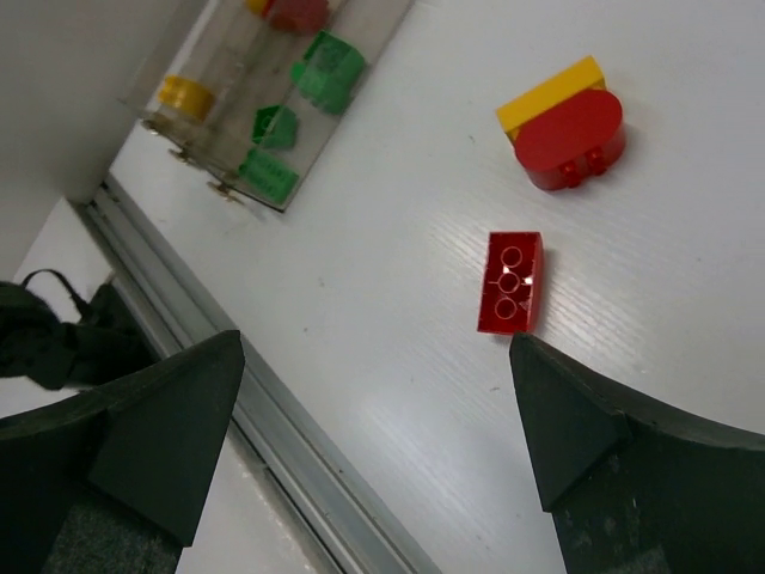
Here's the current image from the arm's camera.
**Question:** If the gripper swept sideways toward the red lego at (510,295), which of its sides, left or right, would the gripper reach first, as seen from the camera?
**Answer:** Left

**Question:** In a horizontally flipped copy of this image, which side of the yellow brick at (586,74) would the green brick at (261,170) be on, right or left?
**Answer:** Right

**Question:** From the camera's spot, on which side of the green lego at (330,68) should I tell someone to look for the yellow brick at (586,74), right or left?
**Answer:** Right

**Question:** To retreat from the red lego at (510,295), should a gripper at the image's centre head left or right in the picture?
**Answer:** Left

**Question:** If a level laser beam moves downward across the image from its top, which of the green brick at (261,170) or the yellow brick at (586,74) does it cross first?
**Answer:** The yellow brick

